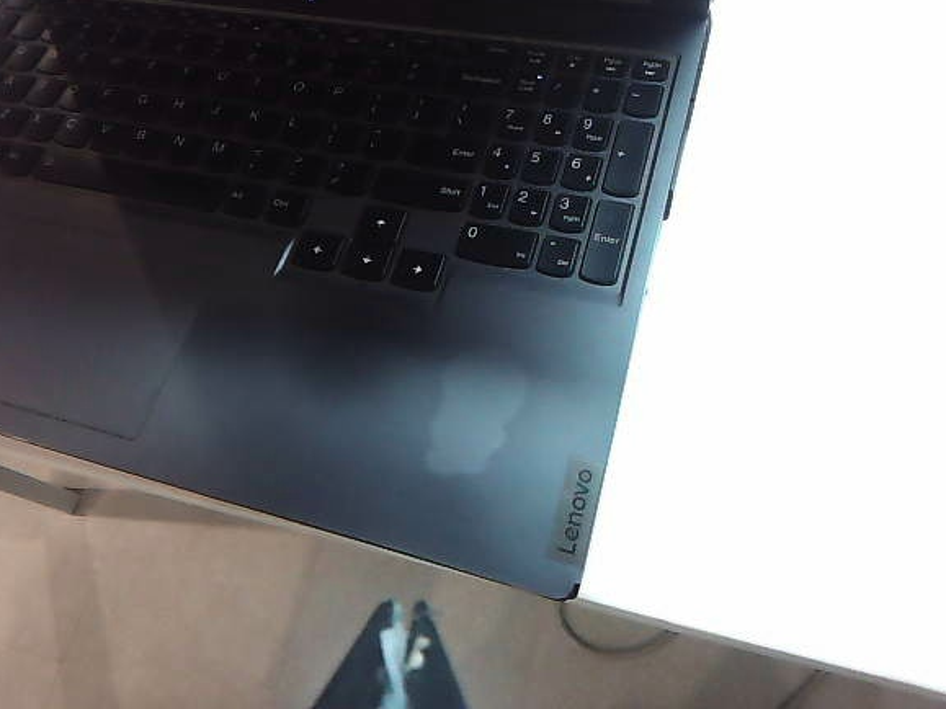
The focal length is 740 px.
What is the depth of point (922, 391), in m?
0.246
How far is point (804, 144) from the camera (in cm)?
29.6
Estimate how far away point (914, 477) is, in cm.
23.4
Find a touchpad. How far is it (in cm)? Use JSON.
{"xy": [64, 321], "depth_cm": 29.2}
